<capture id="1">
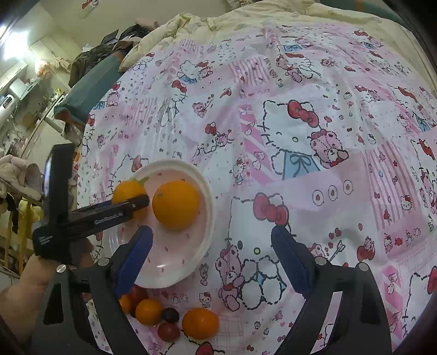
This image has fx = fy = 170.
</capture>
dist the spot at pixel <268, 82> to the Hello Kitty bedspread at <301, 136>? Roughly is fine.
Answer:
146 mm
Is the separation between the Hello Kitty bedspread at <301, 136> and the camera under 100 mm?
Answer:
no
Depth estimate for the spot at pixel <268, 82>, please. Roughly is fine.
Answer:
271 mm
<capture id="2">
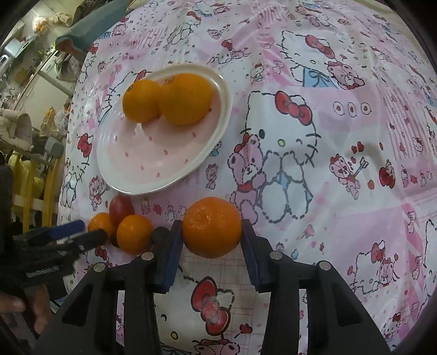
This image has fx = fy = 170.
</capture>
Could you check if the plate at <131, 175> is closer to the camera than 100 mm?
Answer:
no
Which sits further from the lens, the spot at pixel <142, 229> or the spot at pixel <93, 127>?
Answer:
the spot at pixel <93, 127>
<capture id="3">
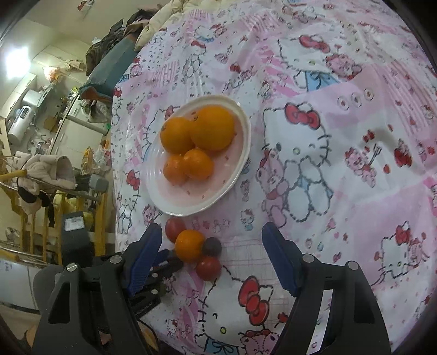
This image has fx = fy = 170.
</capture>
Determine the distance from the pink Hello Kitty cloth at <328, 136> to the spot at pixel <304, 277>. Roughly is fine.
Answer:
150 mm
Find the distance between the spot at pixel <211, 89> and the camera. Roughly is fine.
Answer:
274 mm
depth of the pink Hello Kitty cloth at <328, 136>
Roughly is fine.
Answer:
145 mm
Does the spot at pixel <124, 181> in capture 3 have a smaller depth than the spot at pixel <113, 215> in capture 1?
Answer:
no
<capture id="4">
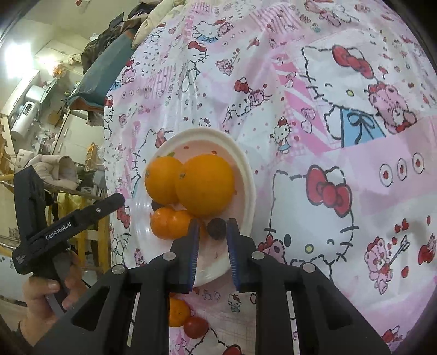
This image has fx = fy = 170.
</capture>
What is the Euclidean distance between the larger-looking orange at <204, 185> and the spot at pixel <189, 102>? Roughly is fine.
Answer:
163 mm
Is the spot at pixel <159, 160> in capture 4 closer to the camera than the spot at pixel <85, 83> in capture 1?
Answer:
yes
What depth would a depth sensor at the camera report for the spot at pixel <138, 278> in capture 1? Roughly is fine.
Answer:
195 mm
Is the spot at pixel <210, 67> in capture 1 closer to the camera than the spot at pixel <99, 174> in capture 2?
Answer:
no
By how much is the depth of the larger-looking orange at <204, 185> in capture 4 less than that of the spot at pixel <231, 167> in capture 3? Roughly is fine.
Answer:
63 mm
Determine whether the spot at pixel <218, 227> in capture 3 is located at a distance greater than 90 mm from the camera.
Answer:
yes
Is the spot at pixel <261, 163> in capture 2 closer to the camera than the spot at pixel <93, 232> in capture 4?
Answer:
yes
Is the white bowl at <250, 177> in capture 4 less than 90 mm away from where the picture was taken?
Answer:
no
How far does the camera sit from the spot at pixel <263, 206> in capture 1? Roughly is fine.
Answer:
185 mm
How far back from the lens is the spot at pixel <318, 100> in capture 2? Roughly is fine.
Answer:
144 mm
